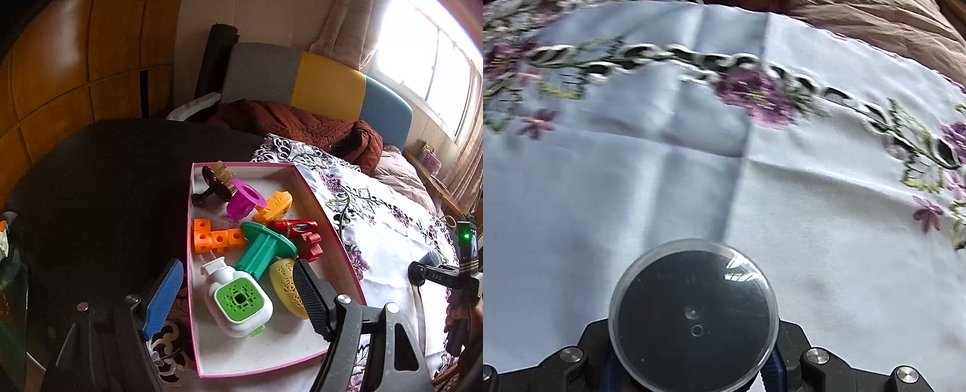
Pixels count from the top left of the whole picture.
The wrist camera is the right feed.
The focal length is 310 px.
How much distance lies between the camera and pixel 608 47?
0.749ft

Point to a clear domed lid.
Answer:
[692, 322]

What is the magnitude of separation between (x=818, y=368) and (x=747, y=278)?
0.033m

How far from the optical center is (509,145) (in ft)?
0.541

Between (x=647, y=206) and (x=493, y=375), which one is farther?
(x=647, y=206)

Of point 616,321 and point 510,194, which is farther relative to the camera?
point 510,194

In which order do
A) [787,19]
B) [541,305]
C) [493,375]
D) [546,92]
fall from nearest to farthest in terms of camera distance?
[493,375]
[541,305]
[546,92]
[787,19]

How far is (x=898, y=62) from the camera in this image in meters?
0.291

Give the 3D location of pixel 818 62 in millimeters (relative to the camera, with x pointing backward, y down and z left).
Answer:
(-255, -121, -87)

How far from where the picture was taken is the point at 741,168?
0.180 meters

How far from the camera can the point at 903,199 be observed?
0.187 metres

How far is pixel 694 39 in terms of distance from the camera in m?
0.247

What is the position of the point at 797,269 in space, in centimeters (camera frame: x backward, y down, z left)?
(-15.3, 3.7, -3.7)

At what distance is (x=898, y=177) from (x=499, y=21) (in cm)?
43.0

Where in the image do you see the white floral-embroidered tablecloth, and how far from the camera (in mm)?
[593,187], 159 mm

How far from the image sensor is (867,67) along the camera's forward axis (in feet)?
0.878

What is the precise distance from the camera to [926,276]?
16.1 cm

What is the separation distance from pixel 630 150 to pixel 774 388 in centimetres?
14.7
